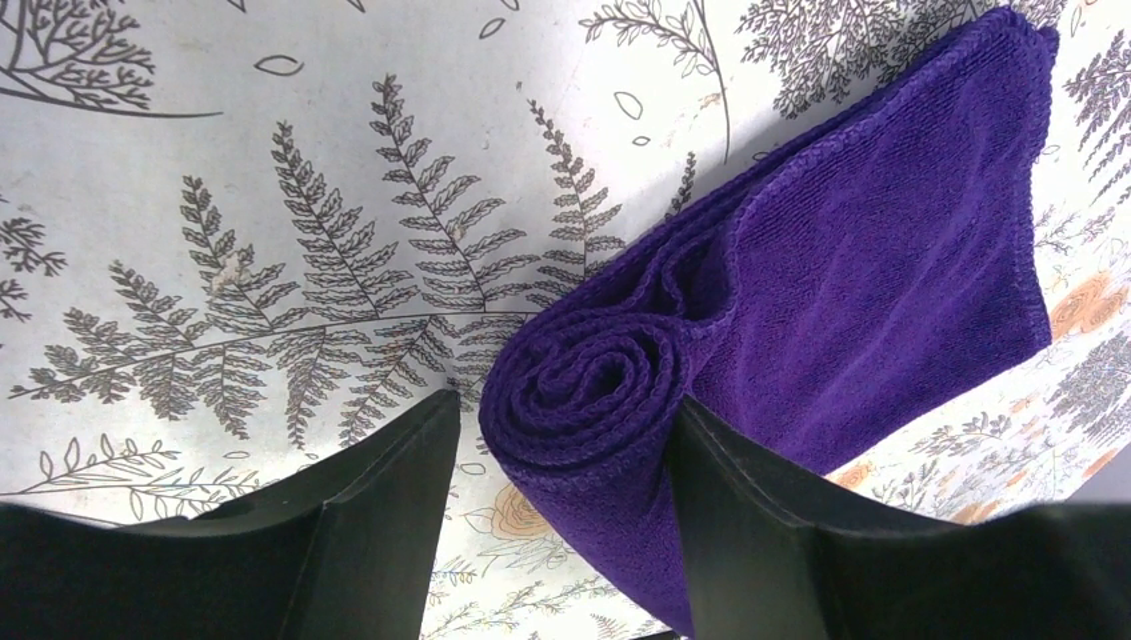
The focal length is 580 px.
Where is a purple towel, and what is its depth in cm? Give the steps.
Location: (826, 300)
Opposite edges: (552, 524), (1048, 122)
Apparent size = √((1048 − 552)² + (524 − 122)²) = 638 px
Physical size ≈ 18.0 cm
Depth = focal length × physical size / apparent size = 580 × 18.0 / 638 = 16.4 cm
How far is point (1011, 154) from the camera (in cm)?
16.8
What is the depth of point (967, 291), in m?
0.202
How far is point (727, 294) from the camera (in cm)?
13.9
